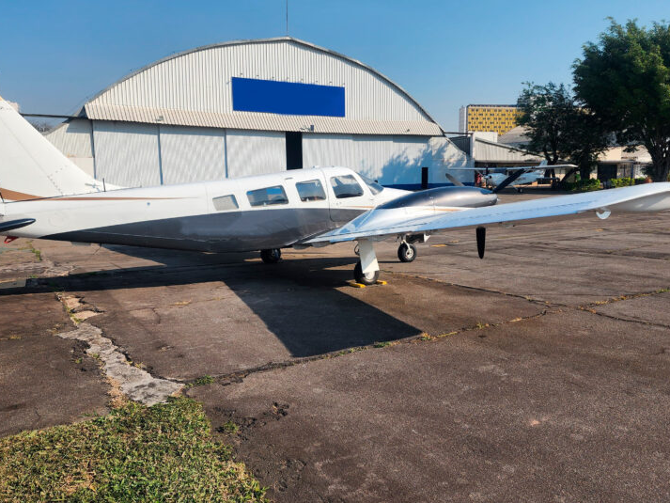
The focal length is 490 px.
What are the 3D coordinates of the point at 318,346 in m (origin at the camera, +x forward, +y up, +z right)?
(7.65, -1.49, -0.27)

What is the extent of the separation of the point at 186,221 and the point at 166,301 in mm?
1861

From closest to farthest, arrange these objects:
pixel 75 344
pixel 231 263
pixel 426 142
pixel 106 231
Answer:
pixel 75 344 < pixel 106 231 < pixel 231 263 < pixel 426 142

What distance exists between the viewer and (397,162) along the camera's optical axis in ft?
163

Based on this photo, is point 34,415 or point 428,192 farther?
point 428,192

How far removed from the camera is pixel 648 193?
7.16m

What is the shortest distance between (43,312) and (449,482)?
29.1 feet

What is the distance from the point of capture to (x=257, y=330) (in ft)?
28.1

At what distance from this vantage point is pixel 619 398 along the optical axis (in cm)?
573

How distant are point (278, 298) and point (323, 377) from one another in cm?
465

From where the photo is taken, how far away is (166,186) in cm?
1146

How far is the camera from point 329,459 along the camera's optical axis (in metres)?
4.51

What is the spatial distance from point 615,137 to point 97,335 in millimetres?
66128

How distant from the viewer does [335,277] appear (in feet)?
43.0

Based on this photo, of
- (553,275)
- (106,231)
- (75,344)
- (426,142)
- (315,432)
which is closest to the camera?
(315,432)

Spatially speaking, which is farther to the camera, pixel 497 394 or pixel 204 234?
pixel 204 234

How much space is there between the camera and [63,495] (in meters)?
3.85

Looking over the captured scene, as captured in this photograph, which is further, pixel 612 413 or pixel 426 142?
pixel 426 142

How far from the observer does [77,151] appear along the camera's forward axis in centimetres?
3400

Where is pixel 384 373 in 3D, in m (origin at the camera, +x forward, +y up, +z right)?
(6.53, -1.63, 0.66)

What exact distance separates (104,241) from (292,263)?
6.11 metres

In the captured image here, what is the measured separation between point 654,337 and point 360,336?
461 centimetres

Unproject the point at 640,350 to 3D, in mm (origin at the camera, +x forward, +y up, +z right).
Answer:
(7260, -1446, 4473)
